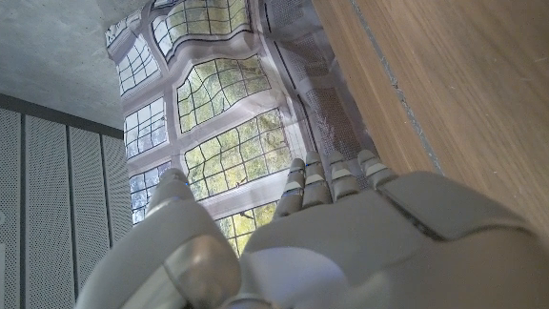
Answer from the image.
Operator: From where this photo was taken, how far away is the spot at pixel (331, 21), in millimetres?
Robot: 546 millimetres
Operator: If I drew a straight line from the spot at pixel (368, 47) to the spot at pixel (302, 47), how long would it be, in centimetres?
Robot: 33.0 centimetres
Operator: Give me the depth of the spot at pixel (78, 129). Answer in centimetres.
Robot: 143.5 centimetres
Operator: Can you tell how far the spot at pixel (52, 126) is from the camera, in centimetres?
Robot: 130.7 centimetres
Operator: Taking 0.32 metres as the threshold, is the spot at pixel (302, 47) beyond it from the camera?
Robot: yes
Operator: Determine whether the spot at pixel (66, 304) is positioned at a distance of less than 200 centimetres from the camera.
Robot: yes
